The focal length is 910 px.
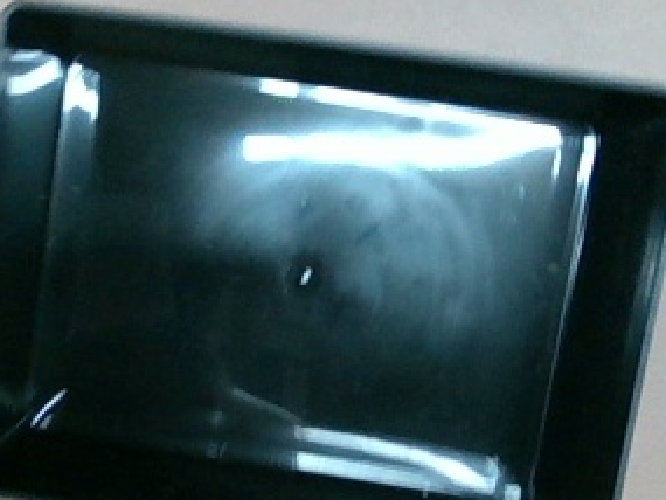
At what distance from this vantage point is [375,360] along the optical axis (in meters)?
0.523

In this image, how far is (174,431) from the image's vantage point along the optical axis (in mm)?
522

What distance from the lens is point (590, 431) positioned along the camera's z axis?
1.576ft

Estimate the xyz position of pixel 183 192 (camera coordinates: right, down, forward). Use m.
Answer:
(-0.086, -0.033, 0.512)

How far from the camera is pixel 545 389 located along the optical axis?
52.8 cm

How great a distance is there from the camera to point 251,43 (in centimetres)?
46.0

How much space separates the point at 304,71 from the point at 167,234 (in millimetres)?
120

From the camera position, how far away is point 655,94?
43.1 cm

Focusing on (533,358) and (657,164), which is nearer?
(657,164)

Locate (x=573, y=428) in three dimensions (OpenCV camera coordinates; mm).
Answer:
(127, 96, 497)

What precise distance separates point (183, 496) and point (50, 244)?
163 millimetres

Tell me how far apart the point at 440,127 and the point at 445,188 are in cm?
3.4

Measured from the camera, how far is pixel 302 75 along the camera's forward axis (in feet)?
1.625

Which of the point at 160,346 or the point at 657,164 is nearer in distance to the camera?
the point at 657,164

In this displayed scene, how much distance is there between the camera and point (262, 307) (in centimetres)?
51.9

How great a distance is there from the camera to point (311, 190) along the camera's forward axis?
1.690 feet

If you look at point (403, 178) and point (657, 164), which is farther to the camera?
point (403, 178)

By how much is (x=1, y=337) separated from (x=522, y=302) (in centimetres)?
29.0

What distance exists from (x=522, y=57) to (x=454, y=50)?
0.122 ft

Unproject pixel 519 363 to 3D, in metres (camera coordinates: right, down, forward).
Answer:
(0.104, 0.064, 0.526)

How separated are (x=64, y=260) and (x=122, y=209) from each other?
46 millimetres
